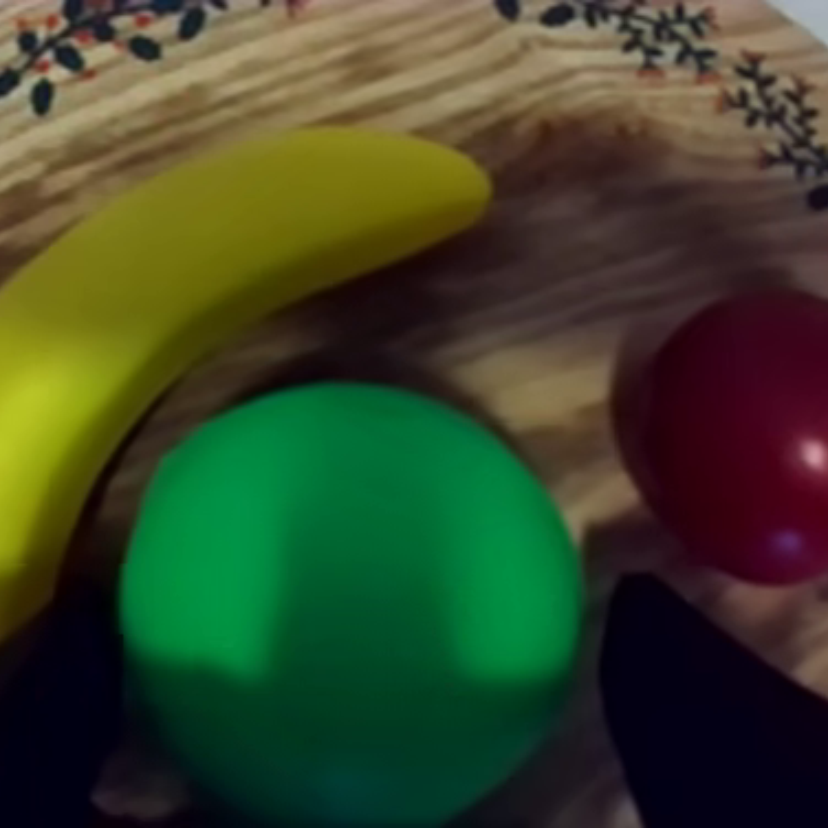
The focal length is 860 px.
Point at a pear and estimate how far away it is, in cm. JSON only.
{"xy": [349, 560], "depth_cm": 10.1}
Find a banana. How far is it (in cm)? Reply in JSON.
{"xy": [115, 353], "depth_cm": 12.1}
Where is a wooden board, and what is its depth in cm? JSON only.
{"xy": [556, 245], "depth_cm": 15.1}
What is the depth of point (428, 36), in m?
0.151
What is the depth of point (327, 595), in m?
0.100
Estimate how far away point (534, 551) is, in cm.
10.6
